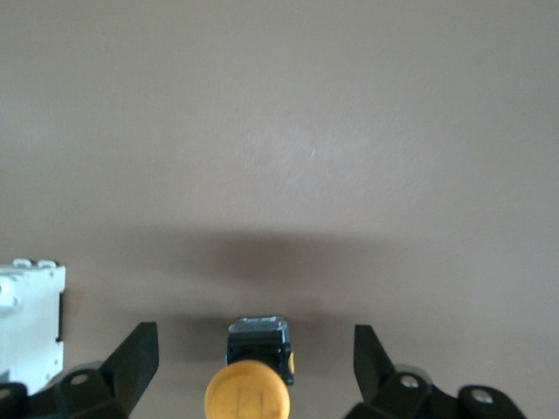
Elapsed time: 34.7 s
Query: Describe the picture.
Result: A plain greyish-beige surface fills most of the view, with black gripper fingers, a round yellow-orange piece on a dark object, and part of a white object along the lower part.
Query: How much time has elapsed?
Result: The elapsed time is 34.7 s.
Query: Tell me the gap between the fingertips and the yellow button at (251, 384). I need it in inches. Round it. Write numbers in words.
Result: One inch.
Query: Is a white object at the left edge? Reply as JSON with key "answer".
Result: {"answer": "yes"}
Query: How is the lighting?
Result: Dim and soft, with blurry shadows
